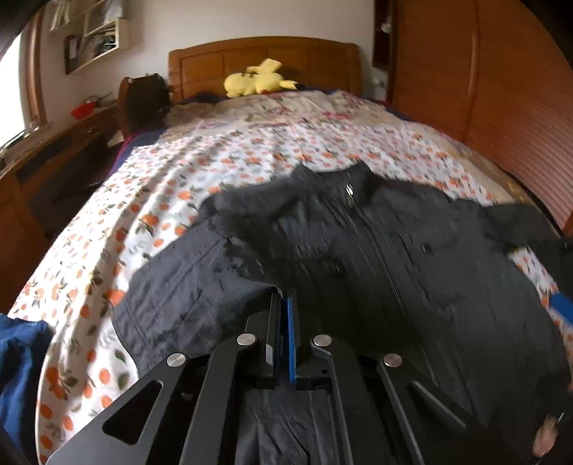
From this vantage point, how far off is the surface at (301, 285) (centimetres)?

Depth: 27 cm.

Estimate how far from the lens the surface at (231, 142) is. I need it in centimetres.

Looks like 68 cm.

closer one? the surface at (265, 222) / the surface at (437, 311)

It looks like the surface at (437, 311) is nearer.

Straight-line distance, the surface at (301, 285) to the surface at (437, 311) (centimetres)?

Best guess: 18 cm.

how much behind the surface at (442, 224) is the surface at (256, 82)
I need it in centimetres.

The surface at (256, 82) is 89 cm farther back.

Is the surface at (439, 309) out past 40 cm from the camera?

No

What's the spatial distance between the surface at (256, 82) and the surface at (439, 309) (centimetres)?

Approximately 153 cm.

